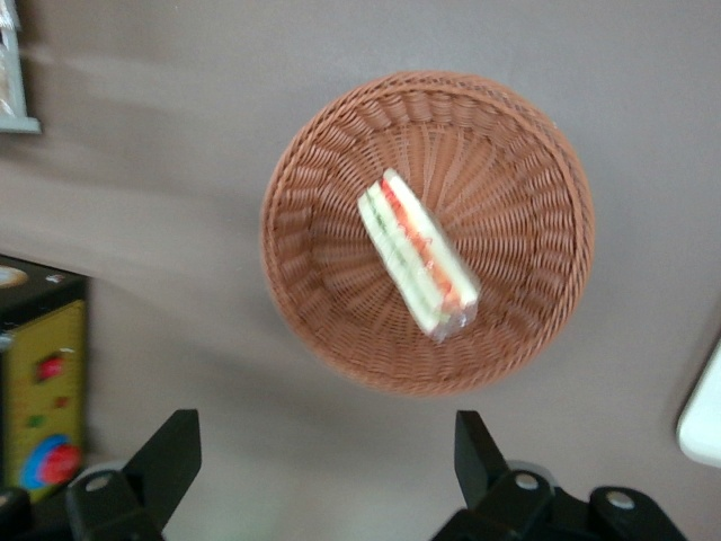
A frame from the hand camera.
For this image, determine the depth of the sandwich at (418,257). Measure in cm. 34.6
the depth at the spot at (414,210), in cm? 36.3
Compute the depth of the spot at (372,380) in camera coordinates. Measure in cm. 43.0
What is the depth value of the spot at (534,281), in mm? 412
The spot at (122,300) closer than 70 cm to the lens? yes
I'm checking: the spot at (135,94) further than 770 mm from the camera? no
